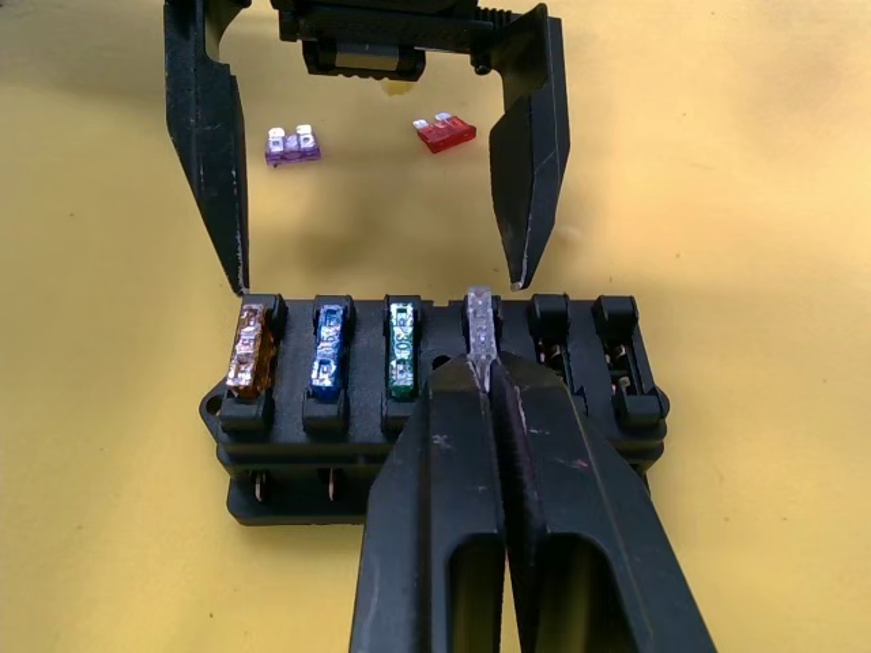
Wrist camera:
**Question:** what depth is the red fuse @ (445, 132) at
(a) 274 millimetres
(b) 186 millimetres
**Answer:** b

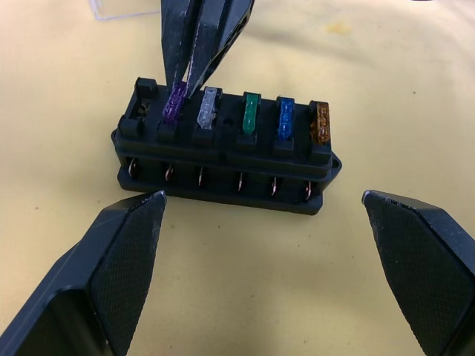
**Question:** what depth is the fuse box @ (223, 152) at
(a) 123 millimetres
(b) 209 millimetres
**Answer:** a

